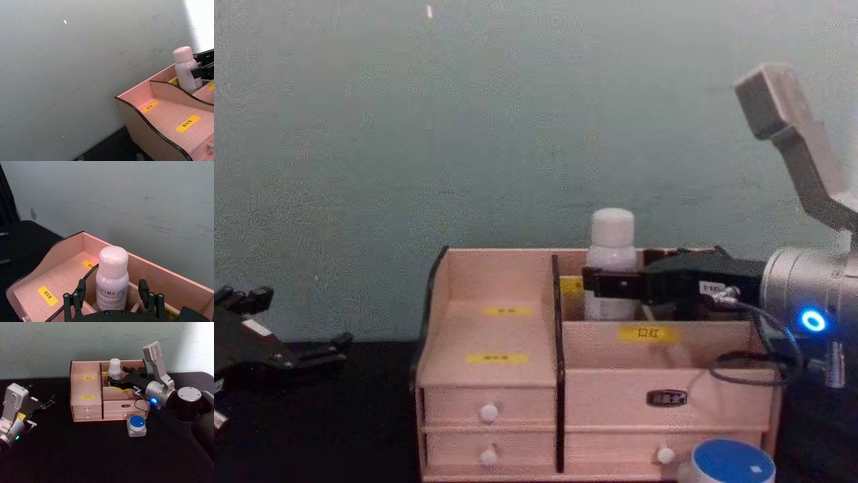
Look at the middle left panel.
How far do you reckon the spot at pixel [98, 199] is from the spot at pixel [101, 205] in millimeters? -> approximately 19 millimeters
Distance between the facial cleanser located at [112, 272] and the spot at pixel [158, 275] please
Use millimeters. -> approximately 108 millimeters
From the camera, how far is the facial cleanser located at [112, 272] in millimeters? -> approximately 151 millimeters
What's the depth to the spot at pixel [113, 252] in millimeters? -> approximately 153 millimeters
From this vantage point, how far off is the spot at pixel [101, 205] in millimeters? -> approximately 371 millimeters
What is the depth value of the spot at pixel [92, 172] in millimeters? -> approximately 345 millimeters
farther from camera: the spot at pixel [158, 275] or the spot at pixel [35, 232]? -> the spot at pixel [35, 232]
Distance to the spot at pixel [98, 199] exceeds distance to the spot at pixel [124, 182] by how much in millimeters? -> approximately 71 millimeters
